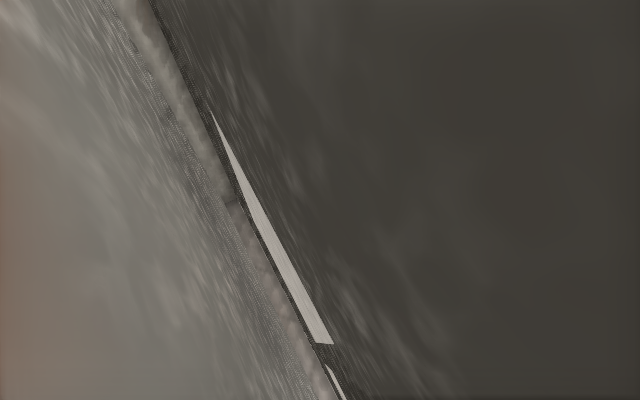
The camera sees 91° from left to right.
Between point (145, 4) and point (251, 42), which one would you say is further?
point (145, 4)

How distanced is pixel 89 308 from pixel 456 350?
148 mm

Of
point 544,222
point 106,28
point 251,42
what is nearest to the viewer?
point 544,222

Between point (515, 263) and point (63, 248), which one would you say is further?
point (63, 248)

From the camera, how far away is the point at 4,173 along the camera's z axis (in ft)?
0.388

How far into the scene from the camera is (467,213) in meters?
0.081

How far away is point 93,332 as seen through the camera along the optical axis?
0.408 feet

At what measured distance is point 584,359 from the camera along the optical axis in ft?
0.223

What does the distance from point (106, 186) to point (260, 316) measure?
0.751 metres

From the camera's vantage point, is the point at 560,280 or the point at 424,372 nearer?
the point at 560,280

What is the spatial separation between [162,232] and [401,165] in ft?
0.873

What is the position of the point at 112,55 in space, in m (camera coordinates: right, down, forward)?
(-0.348, -0.242, 0.534)

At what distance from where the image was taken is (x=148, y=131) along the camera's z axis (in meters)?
0.516

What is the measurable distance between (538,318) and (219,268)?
53.6 centimetres

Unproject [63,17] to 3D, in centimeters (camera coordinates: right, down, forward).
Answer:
(-26.3, -18.7, 32.6)

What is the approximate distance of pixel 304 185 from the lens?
23.2cm

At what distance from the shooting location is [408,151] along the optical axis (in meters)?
0.093

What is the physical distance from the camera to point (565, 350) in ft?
0.235

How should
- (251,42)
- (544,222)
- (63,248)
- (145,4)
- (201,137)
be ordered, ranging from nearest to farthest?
(544,222) → (63,248) → (251,42) → (145,4) → (201,137)

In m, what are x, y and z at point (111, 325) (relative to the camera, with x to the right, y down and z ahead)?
(-0.091, 0.055, 0.139)

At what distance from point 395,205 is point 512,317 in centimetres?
4.9

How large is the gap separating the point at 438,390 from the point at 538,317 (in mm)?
115

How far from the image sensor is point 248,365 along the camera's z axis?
1.281 ft
